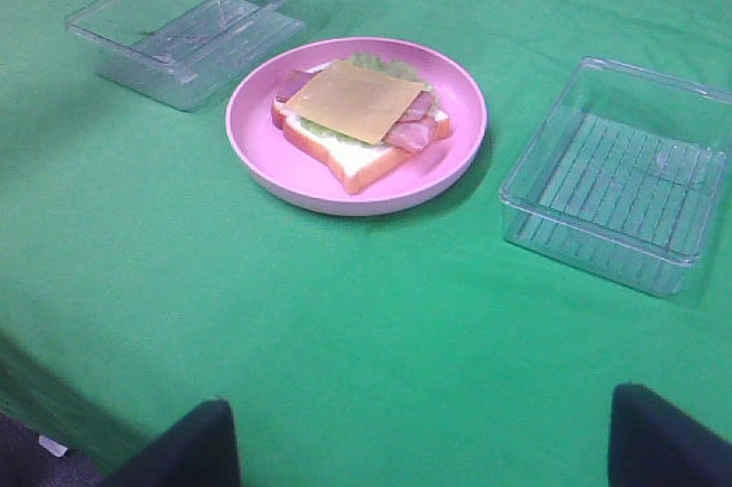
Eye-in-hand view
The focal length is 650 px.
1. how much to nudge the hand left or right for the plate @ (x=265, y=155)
I'd say 0.108 metres left.
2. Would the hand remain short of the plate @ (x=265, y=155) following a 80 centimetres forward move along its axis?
No.
